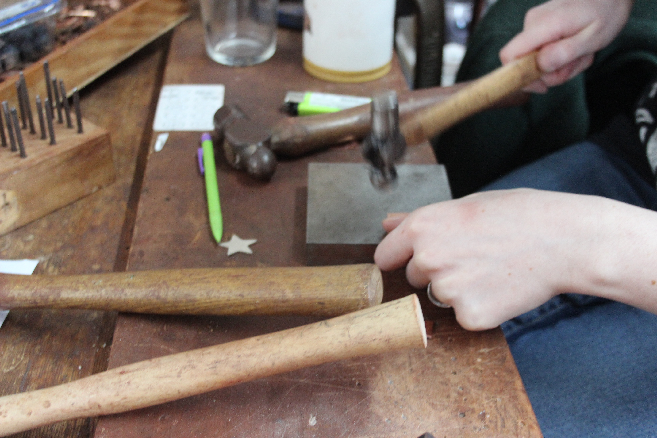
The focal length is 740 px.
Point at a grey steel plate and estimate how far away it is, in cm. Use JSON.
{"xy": [364, 202], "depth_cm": 60.6}
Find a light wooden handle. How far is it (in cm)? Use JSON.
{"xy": [471, 99], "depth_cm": 64.0}
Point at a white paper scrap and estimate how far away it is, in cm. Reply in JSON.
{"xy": [188, 107], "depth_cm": 75.4}
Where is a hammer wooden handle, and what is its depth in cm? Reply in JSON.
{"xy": [356, 121], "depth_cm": 69.0}
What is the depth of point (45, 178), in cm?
61.2
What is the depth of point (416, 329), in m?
0.463
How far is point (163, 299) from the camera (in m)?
0.515
